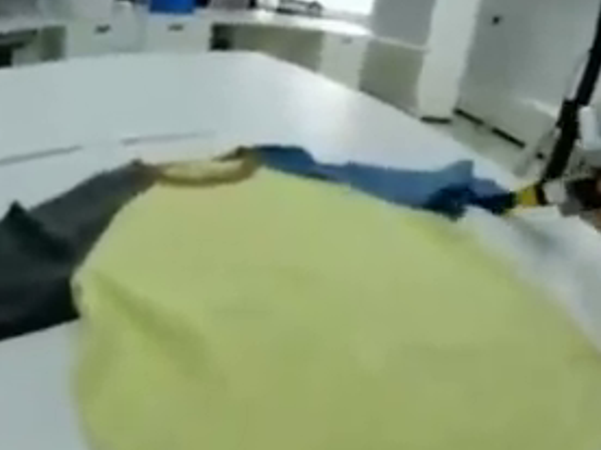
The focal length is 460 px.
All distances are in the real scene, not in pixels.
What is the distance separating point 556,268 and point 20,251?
491 millimetres

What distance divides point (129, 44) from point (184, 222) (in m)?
2.179

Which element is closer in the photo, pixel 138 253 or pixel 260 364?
pixel 260 364

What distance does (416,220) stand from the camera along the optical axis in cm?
42.5

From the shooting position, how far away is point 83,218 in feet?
1.071

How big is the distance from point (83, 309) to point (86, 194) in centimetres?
15.2

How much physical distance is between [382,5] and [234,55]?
3.762 metres

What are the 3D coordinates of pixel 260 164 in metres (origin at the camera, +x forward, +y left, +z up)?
(0.469, 0.040, 0.063)

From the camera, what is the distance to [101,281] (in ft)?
0.862

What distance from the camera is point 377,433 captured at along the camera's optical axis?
0.696 feet

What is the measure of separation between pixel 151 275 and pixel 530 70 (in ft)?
16.760

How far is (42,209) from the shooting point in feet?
1.080

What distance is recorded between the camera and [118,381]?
206 mm

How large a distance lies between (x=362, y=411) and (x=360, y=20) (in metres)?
5.438

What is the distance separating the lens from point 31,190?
0.363m

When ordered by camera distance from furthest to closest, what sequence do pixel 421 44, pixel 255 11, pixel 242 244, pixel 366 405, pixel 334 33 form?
pixel 421 44 → pixel 255 11 → pixel 334 33 → pixel 242 244 → pixel 366 405

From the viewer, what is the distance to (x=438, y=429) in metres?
0.222

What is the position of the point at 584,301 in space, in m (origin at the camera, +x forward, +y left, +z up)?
(0.392, -0.284, -0.059)

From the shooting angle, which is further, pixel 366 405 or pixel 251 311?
pixel 251 311

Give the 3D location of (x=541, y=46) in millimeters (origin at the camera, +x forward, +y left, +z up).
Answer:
(4180, -2567, 1991)

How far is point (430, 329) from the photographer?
0.295m

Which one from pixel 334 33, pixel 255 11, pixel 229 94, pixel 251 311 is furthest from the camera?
pixel 255 11

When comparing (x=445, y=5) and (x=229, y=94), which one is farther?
(x=445, y=5)
